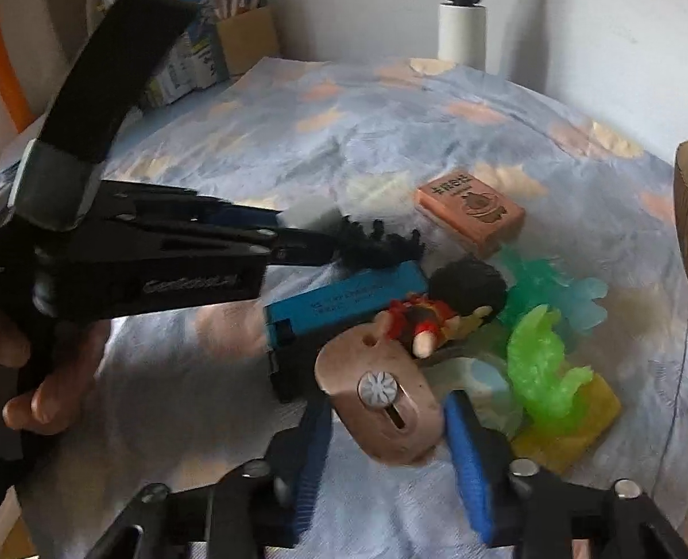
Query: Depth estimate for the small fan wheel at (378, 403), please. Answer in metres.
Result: Close to 0.108 m.
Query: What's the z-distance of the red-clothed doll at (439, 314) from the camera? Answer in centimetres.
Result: Roughly 11.8 cm.
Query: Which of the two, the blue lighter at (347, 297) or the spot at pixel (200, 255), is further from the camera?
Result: The blue lighter at (347, 297) is farther.
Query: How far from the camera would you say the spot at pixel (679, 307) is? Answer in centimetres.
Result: Around 13.7 cm.
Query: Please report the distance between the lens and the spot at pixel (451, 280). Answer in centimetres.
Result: Roughly 13.4 cm.
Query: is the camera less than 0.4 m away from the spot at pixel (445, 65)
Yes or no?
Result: Yes
